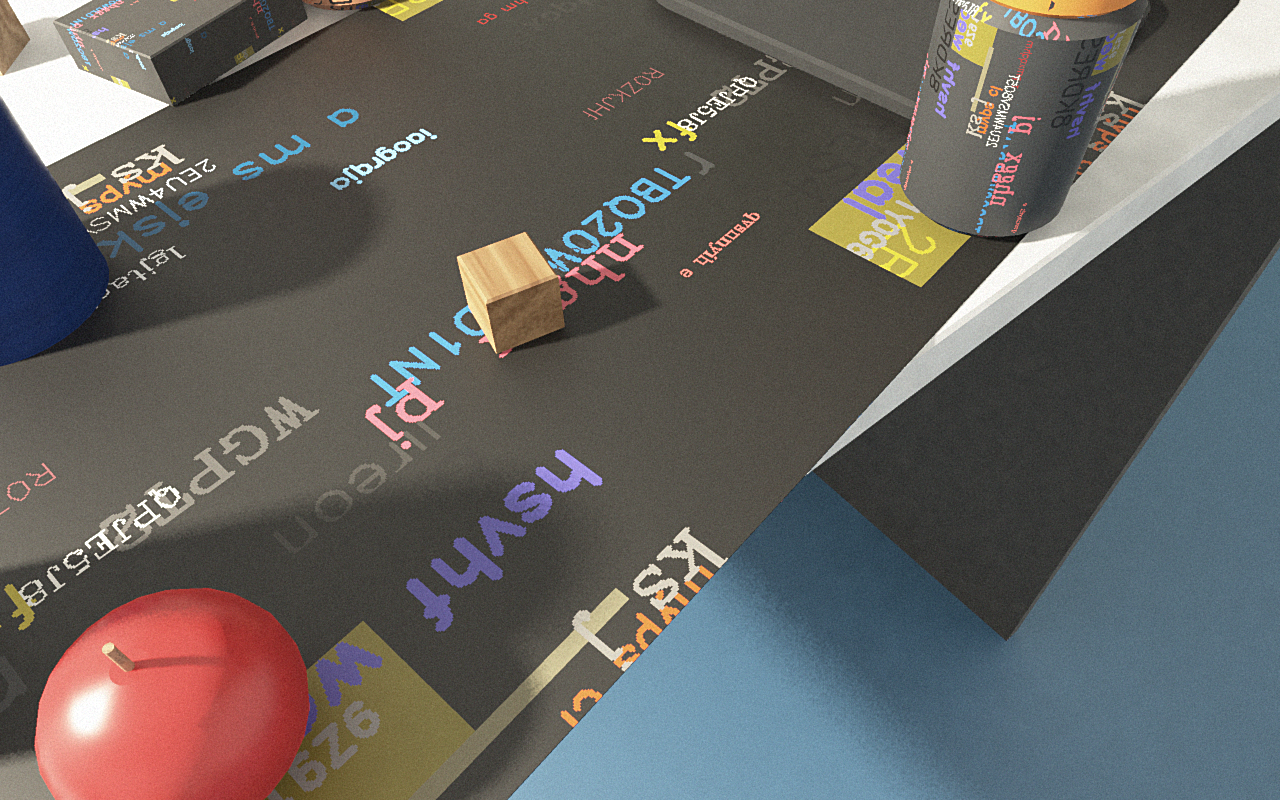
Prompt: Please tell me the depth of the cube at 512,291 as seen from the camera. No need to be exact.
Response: 32 cm

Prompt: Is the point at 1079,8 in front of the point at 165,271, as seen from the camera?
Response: yes

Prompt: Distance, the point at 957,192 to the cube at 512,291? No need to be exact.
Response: 18 cm

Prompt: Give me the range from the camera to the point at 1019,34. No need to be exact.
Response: 30 cm

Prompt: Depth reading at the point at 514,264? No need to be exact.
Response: 33 cm

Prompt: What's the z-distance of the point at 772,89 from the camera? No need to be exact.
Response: 44 cm

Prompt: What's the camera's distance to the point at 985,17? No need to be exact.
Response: 31 cm

